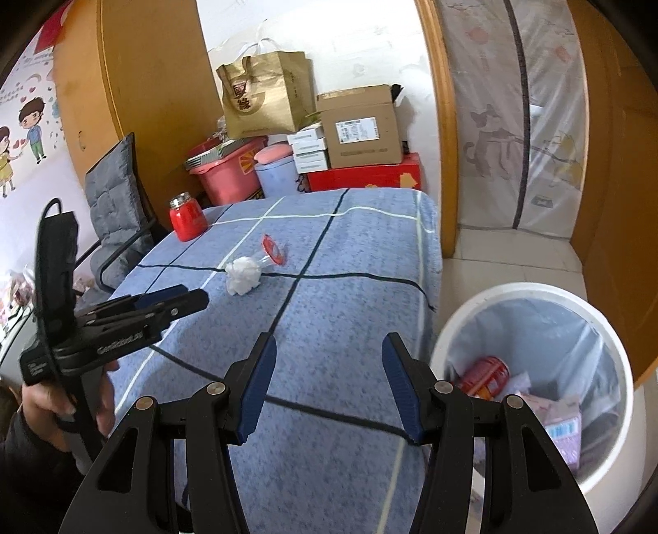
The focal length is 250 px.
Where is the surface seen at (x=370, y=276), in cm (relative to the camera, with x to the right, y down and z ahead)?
(5.0, 0.0, 29.0)

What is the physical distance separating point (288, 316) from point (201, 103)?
1.110 m

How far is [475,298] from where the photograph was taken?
0.756ft

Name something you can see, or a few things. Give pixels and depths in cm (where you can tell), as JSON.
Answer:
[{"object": "bin", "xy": [613, 341]}, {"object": "red can", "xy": [485, 376], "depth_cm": 22.6}]

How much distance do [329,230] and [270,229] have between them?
11.7cm

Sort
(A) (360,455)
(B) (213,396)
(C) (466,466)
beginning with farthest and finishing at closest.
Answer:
(A) (360,455), (B) (213,396), (C) (466,466)

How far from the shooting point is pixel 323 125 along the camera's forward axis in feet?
2.339

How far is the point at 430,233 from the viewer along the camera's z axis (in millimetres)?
378

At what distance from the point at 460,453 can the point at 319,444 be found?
0.143m

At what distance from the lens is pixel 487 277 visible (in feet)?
3.070

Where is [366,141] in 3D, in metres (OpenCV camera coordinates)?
(0.126, -0.430, 0.717)

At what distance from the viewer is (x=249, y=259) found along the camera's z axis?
0.316 metres

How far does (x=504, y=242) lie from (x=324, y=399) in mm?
1295

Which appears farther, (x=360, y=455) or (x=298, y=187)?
(x=298, y=187)

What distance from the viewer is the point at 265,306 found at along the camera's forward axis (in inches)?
11.56

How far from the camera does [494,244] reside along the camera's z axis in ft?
3.512

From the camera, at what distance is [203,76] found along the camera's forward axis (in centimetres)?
77.9

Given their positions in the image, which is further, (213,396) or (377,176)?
(377,176)
